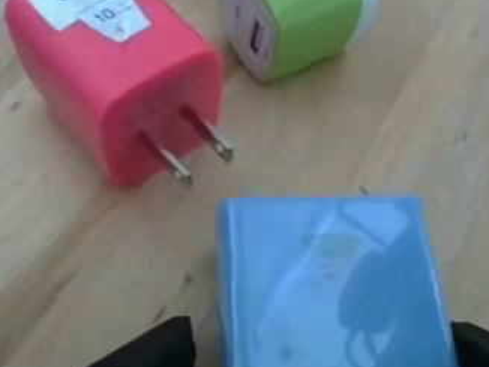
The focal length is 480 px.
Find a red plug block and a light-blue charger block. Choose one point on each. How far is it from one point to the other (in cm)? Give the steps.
Red plug block: pixel (120, 80), depth ≈ 9.8 cm
Light-blue charger block: pixel (330, 312), depth ≈ 8.8 cm
Offset in the image plane ≈ 6.2 cm
Depth offset = 9.8 - 8.8 = 1.0 cm
Straight-line distance = √(offset in the image plane² + depth offset²) = √(6.2² + 1.0²) = 6.3 cm
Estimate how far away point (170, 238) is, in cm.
11.4
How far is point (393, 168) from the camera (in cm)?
13.1
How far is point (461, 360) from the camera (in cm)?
9.3
